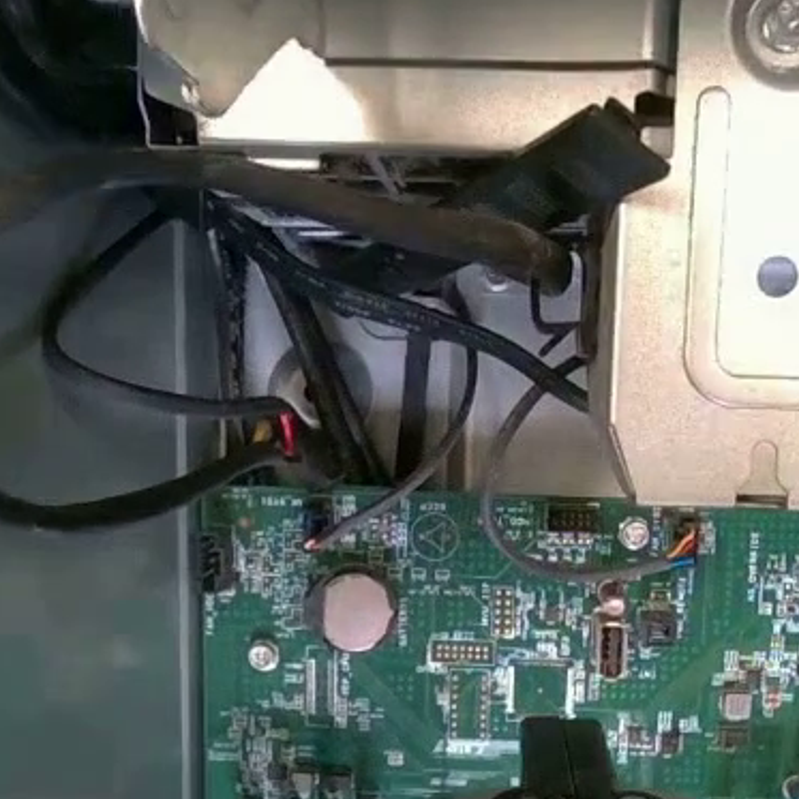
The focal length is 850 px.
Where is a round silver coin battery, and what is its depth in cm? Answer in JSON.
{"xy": [350, 611], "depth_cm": 21.2}
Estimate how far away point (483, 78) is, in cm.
12.6
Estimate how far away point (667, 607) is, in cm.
21.5
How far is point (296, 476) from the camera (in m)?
0.219
